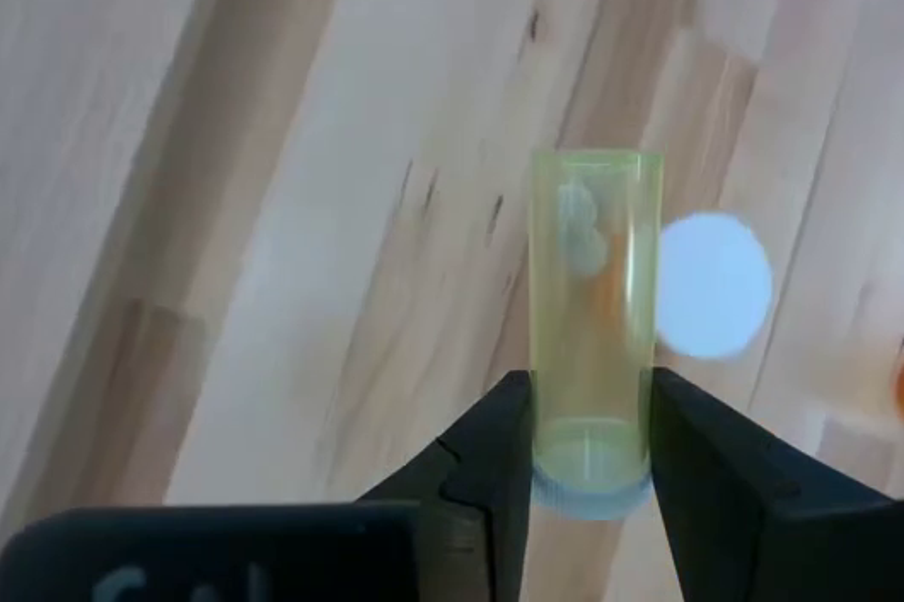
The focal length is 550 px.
Prompt: I'm about to grab the yellow medicine bottle. How wide is it? Use millimeters.
Response: 22 millimeters

Prompt: At what distance from the camera does the yellow medicine bottle appear? Use millimeters.
Response: 94 millimeters

Prompt: Let me know the length of the yellow medicine bottle. Use millimeters.
Response: 64 millimeters

